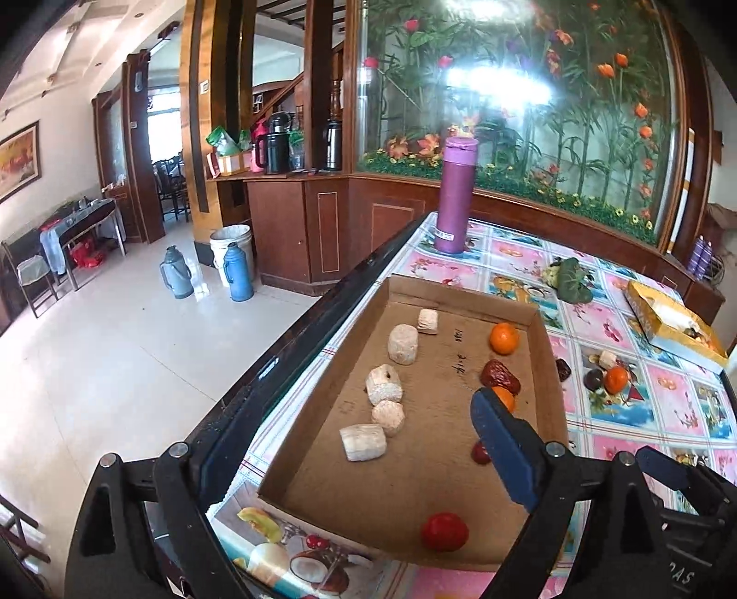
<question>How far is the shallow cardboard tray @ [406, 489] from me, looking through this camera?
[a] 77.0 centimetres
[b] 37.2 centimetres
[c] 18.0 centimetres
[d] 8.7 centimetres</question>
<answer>c</answer>
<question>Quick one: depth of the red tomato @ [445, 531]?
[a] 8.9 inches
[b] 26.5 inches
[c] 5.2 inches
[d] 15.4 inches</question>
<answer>c</answer>
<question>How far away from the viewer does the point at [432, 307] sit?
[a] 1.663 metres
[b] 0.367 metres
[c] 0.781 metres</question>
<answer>b</answer>
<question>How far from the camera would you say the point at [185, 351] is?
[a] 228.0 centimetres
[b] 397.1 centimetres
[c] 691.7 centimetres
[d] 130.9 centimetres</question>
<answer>d</answer>
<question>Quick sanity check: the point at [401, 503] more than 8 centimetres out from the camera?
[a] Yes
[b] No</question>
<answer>a</answer>
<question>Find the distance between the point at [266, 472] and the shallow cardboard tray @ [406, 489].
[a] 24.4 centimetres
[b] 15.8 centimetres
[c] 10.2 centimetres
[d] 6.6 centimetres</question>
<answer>c</answer>
